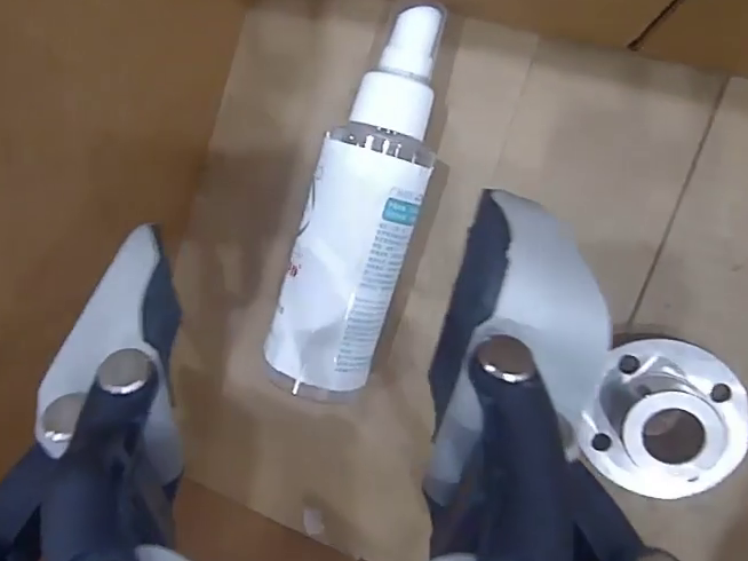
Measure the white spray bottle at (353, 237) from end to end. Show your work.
Actual size ~ 13.9 cm
Endpoints: (308, 396), (421, 5)
Apparent size = sqrt((421 - 308)**2 + (396 - 5)**2) = 407 px
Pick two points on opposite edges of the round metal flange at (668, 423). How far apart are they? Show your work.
Actual size ~ 5.5 cm
Endpoints: (637, 494), (701, 348)
Apparent size = sqrt((701 - 637)**2 + (494 - 348)**2) = 159 px
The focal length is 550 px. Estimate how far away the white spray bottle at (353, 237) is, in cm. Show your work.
Depth = focal length * actual size / apparent size = 550 * 13.9 / 407 = 18.8 cm
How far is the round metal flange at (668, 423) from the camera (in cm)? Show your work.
Depth = focal length * actual size / apparent size = 550 * 5.5 / 159 = 19.0 cm
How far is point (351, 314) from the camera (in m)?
0.185
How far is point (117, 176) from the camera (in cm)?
18.4
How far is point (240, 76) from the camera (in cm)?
22.7
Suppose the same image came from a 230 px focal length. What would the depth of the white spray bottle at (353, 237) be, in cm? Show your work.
Depth = focal length * actual size / apparent size = 230 * 13.9 / 407 = 7.9 cm
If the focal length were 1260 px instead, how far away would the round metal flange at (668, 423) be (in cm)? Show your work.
Depth = focal length * actual size / apparent size = 1260 * 5.5 / 159 = 43.6 cm
